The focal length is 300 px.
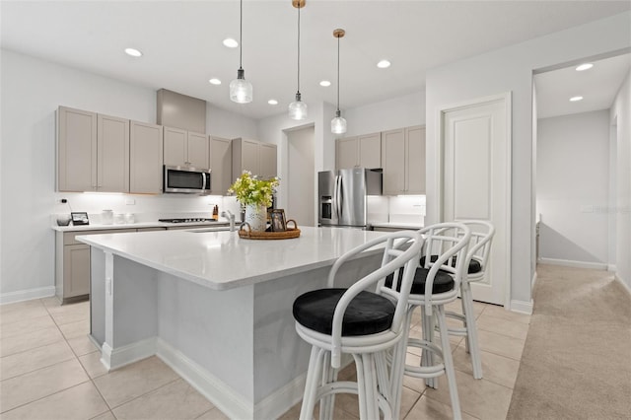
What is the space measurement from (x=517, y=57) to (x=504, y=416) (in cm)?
336

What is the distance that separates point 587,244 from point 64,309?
25.8ft

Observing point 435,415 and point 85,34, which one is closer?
point 435,415

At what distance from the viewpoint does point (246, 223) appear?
2.25 meters

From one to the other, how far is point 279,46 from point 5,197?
3504 mm

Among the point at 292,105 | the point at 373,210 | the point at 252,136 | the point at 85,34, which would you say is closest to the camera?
the point at 292,105

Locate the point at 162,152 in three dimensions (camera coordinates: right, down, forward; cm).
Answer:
(-221, -83, 430)

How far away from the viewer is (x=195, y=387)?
5.76ft

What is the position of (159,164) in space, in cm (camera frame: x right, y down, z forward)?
(-224, -66, 427)

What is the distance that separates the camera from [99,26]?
289 centimetres

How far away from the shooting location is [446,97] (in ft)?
12.1

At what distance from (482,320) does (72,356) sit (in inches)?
135

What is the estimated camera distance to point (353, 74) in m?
3.96

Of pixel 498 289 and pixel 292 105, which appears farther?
pixel 498 289

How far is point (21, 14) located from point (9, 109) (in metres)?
1.21

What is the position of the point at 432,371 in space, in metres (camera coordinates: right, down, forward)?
(0.56, 0.77, 1.43)

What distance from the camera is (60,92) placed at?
12.2 feet

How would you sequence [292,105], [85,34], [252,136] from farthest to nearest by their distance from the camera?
[252,136], [85,34], [292,105]

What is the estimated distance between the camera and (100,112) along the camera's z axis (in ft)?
13.1

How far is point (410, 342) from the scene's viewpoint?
1.58m

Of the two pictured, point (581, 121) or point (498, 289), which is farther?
point (581, 121)

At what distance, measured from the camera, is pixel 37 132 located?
3.54 m

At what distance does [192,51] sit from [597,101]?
6.03 meters
